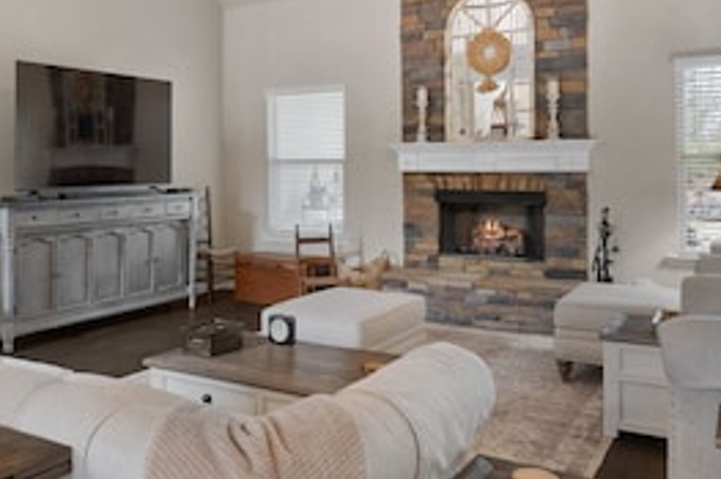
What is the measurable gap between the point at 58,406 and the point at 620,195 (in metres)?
5.26

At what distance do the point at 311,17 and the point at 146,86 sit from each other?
1833 mm

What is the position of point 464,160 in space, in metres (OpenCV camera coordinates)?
(0.84, -0.70, 6.27)

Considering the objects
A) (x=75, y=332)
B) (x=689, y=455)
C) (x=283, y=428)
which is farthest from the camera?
(x=75, y=332)

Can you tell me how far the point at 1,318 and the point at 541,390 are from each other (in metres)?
3.54

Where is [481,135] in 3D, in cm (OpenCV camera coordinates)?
(99, -92, 633)

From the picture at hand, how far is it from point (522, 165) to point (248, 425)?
5105mm

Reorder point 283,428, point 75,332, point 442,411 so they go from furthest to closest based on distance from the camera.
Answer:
point 75,332 → point 442,411 → point 283,428

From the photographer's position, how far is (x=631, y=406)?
371 centimetres

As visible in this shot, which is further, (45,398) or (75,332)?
(75,332)

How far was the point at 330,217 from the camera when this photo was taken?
23.2ft

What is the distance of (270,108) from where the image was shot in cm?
723

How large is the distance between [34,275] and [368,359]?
10.1 feet

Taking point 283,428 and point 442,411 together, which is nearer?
point 283,428

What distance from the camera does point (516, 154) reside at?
20.0 feet

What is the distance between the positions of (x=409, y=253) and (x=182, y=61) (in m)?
2.88

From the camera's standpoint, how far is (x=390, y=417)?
4.78ft

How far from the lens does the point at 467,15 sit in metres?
6.30

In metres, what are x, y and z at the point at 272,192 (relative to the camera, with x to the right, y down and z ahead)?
(-0.93, -0.50, 7.32)

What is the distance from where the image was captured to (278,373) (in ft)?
9.25

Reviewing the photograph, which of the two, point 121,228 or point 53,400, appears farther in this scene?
point 121,228

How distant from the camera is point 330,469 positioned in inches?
48.8

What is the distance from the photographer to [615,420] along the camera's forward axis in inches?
147
